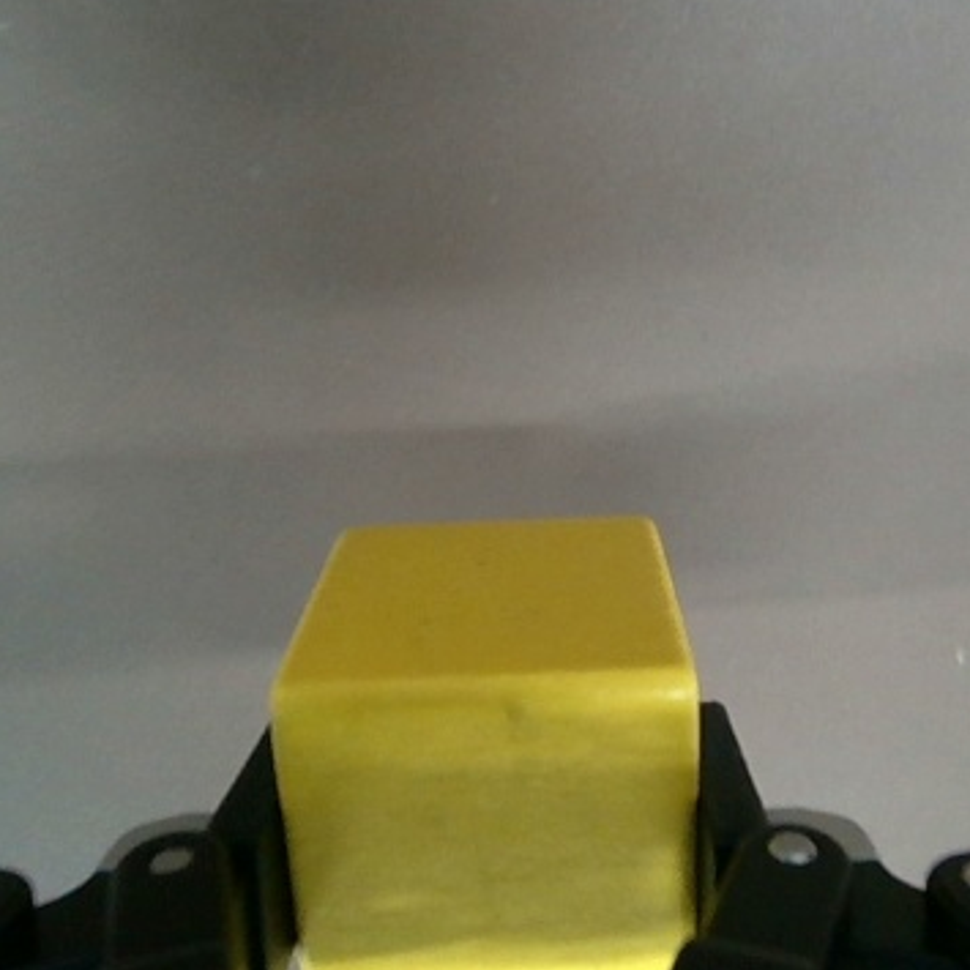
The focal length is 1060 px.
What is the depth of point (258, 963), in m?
0.12
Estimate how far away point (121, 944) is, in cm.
9.6
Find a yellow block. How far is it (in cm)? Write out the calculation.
Location: (490, 689)
Opposite edges: (277, 769), (695, 769)
Span in pixels = 695 − 277 = 418 px
True span ≈ 4.9 cm
Distance = focal length × true span ÷ span in pixels = 1060 × 4.9 ÷ 418 = 12.4 cm
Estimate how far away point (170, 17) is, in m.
0.17
